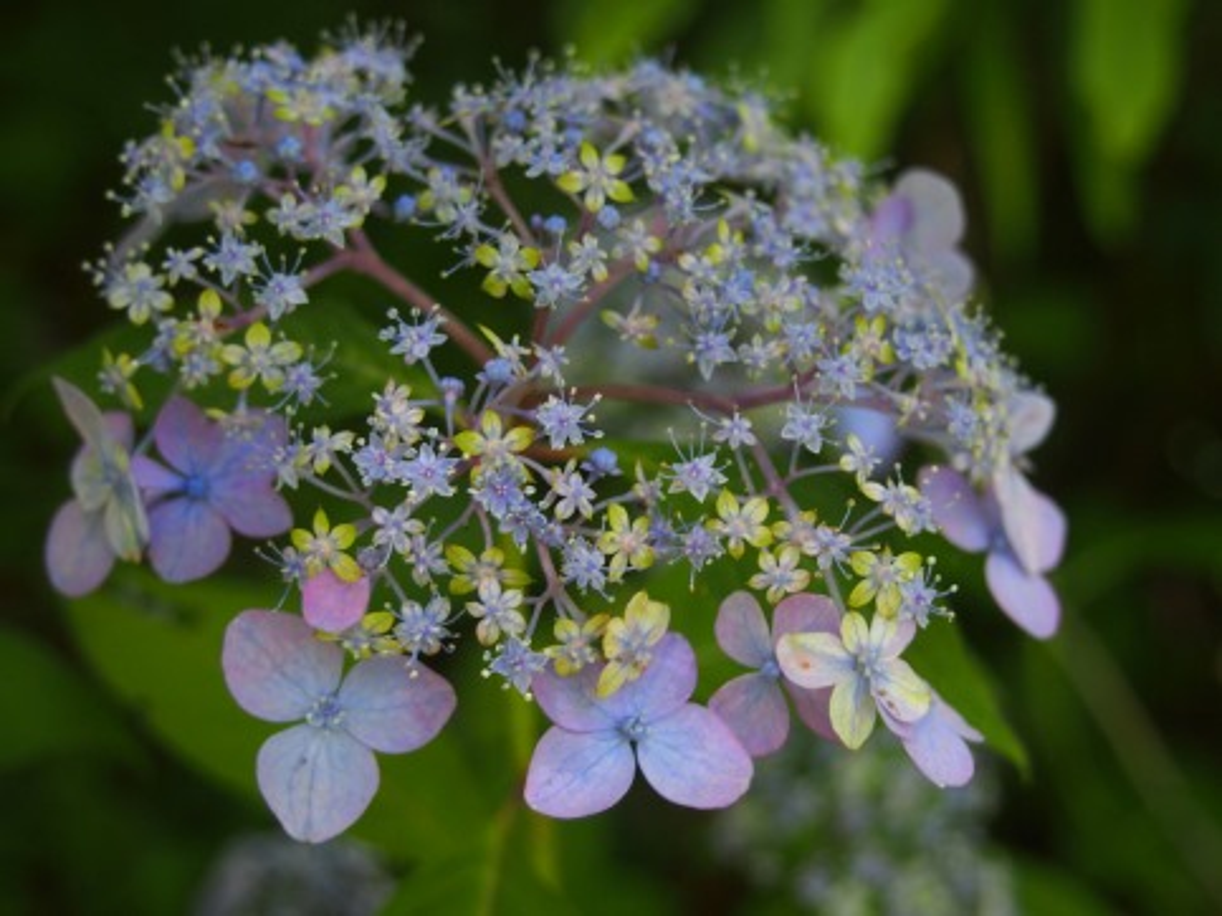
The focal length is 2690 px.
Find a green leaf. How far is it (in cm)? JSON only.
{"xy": [226, 737], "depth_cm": 39.3}
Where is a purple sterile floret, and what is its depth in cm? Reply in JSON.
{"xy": [327, 717], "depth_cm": 29.8}
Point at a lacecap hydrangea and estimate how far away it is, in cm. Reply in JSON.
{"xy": [547, 418], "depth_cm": 29.8}
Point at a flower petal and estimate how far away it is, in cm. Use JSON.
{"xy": [317, 780], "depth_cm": 29.6}
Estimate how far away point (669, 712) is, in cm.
29.7
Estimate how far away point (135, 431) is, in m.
0.340
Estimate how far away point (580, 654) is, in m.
0.292
